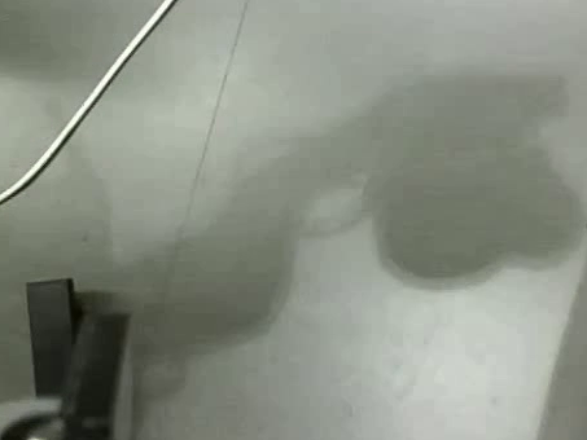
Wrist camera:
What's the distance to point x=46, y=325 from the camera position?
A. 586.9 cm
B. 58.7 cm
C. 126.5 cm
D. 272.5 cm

C.

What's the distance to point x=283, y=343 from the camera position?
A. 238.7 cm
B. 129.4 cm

B.

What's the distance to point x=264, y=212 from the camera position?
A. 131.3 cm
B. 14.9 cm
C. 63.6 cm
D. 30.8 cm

A.

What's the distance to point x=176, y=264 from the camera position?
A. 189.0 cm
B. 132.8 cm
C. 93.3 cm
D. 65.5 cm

B.

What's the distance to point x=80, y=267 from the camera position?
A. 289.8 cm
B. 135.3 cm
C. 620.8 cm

B.

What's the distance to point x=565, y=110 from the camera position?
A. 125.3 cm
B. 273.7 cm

A.

